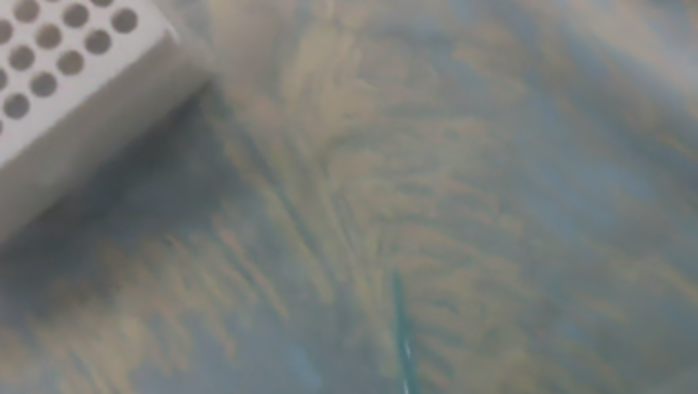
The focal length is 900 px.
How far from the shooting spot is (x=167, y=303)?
33.6 cm

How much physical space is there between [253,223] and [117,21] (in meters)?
0.088

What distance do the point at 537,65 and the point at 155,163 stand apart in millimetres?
147

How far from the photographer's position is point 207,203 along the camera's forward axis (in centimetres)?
33.8

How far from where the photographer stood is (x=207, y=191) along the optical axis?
338 mm

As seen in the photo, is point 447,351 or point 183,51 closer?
point 183,51

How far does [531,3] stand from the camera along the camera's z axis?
33.8 cm

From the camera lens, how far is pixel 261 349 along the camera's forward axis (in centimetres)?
33.3

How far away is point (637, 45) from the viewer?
1.102 feet

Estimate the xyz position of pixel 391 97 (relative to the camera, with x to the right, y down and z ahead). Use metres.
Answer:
(0.016, -0.037, 0.339)

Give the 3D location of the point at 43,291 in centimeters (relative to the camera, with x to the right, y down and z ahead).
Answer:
(-11.2, 3.5, 33.7)

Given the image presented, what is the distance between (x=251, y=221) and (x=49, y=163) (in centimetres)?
7.3

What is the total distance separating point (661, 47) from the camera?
33.5cm

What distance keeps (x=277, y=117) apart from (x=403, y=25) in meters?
0.058

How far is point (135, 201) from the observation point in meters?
0.339

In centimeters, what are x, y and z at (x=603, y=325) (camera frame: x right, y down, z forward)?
(9.4, 4.7, 33.0)

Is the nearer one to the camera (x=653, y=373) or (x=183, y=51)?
(x=183, y=51)

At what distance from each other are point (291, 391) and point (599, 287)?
0.120 metres

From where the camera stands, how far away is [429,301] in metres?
0.333

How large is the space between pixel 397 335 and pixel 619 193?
9.8 centimetres
